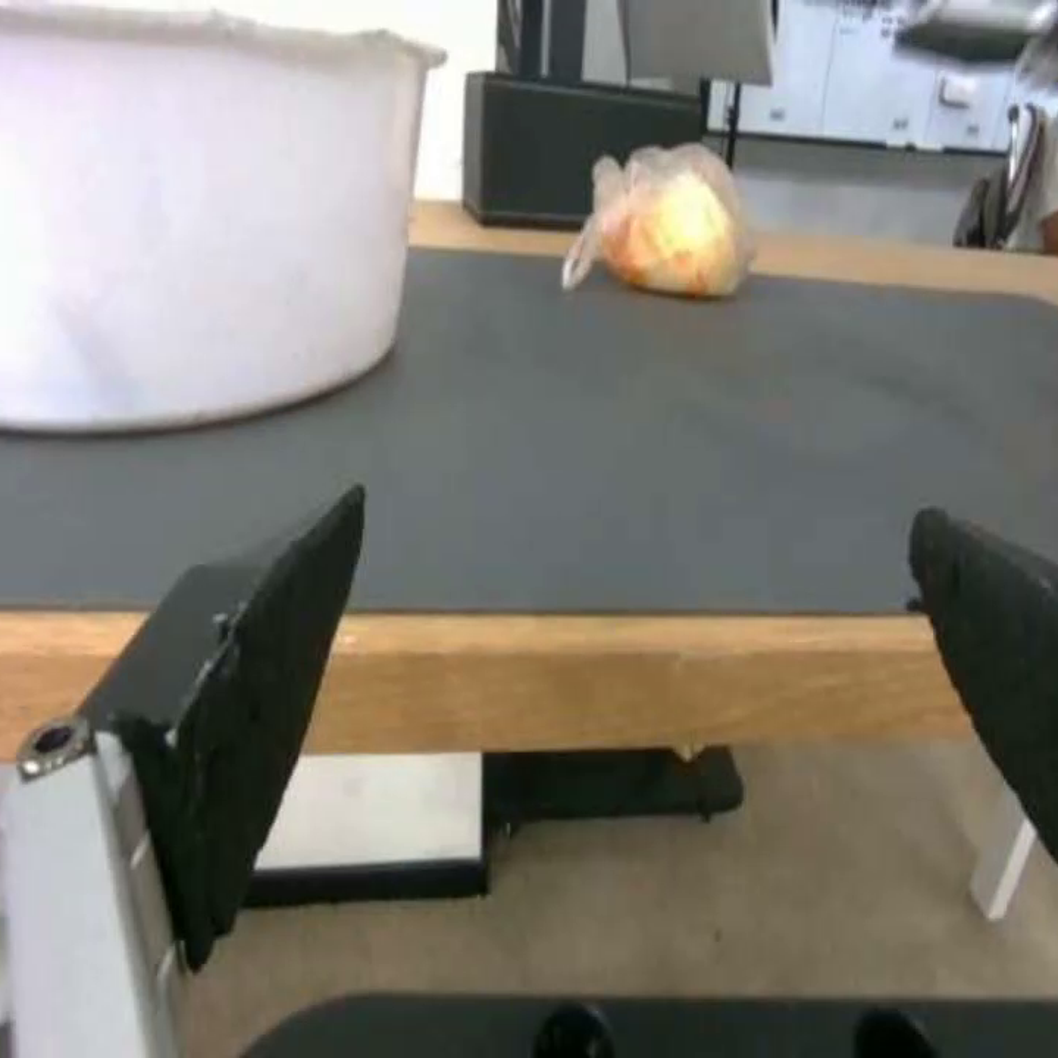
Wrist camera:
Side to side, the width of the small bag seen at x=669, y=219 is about 4 inches.
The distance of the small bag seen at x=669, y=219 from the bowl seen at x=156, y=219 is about 12 inches.
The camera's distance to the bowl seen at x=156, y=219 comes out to 8 inches.
